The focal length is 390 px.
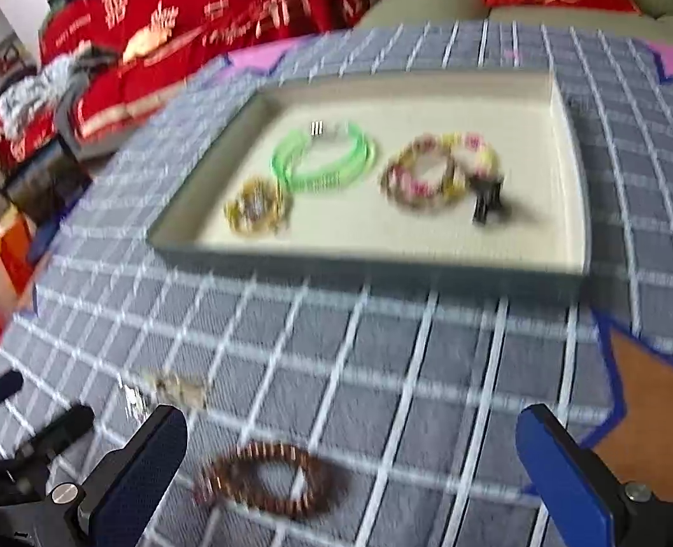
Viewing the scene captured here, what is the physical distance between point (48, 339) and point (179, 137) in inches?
11.25

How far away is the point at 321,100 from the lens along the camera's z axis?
365mm

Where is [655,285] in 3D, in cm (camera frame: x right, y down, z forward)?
(18.5, 0.4, 17.2)

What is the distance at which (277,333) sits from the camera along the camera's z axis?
23.0 cm

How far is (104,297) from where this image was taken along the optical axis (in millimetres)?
310

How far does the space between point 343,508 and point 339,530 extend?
11 millimetres

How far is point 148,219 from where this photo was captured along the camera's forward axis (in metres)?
0.36

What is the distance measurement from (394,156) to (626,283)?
188mm

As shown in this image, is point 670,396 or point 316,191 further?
point 316,191

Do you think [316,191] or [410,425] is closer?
[410,425]

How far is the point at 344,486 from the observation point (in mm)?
168

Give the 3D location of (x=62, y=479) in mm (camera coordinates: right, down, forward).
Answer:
(-211, 150, 212)

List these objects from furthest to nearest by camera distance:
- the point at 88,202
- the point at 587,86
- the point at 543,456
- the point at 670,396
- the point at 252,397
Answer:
the point at 88,202 > the point at 587,86 > the point at 252,397 > the point at 670,396 > the point at 543,456

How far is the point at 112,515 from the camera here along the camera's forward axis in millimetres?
61

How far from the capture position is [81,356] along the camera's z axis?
0.28 meters

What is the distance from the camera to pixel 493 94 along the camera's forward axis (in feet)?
0.98

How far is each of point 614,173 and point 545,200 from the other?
70mm

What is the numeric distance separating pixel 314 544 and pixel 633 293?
0.22 meters

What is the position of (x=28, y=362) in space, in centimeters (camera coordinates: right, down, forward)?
(-31.5, 8.4, 30.1)

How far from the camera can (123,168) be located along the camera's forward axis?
1.498 feet

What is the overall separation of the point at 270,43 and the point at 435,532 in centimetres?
109.2

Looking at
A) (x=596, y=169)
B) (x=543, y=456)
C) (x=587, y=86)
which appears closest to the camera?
(x=543, y=456)

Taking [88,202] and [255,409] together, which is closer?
[255,409]
